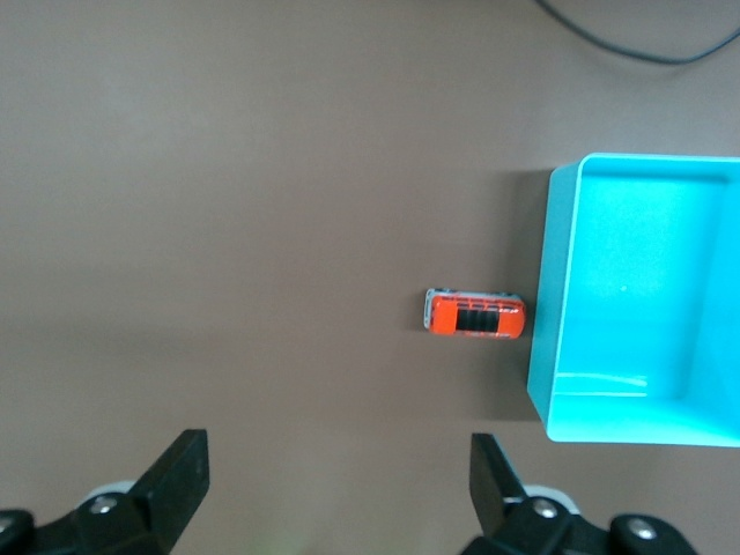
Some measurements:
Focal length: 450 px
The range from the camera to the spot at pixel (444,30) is 20.2 in.
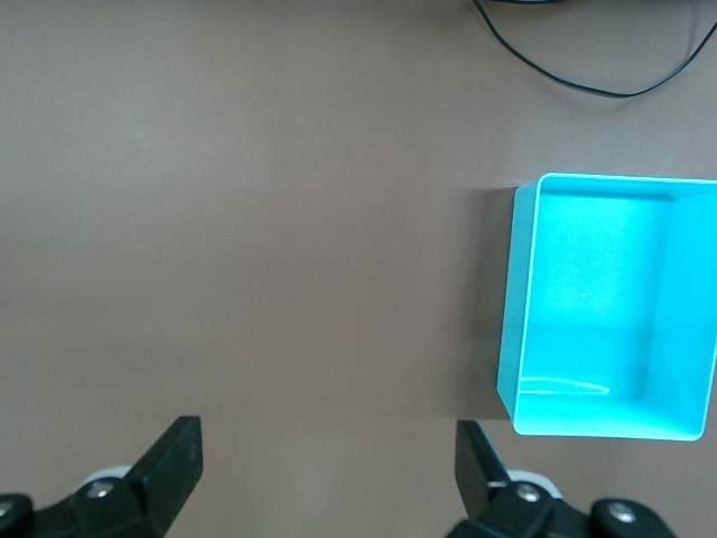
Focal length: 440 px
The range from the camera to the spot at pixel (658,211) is 23.6 in.
